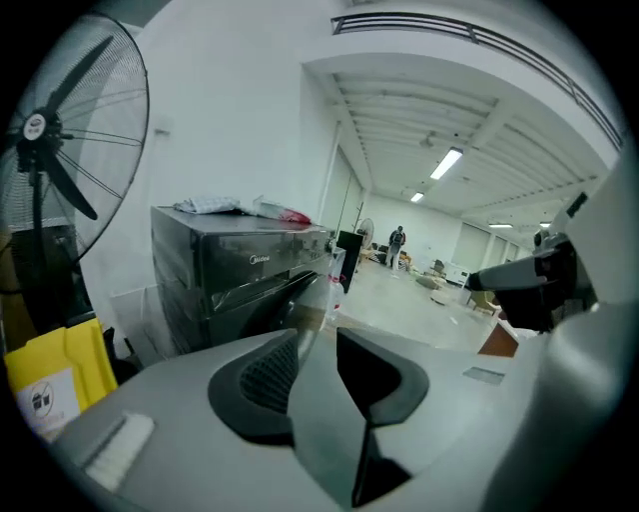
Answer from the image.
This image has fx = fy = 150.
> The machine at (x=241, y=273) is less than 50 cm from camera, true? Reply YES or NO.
YES
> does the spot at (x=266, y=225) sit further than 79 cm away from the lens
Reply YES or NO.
NO
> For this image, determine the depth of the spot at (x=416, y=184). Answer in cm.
approx. 353.9 cm
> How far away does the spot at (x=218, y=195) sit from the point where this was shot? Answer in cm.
approx. 78.7 cm
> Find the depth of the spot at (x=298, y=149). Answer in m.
approx. 1.291 m
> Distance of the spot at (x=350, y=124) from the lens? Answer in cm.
approx. 191.8 cm
